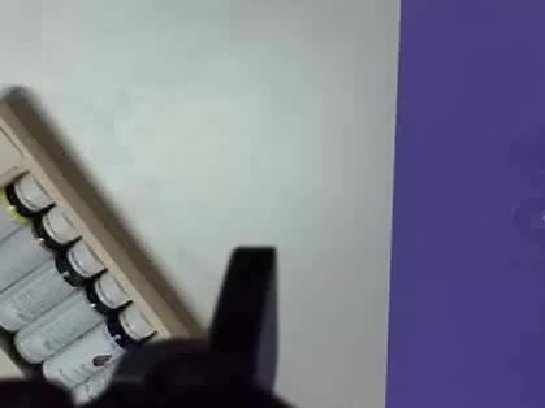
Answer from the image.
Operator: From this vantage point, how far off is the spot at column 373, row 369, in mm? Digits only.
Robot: 587
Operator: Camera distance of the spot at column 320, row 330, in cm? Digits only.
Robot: 58.1
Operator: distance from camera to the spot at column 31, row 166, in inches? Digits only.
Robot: 21.1
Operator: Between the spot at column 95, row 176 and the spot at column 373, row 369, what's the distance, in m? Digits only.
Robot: 0.204
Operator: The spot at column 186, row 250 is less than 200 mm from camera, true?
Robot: No
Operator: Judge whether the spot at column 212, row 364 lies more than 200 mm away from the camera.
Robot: No
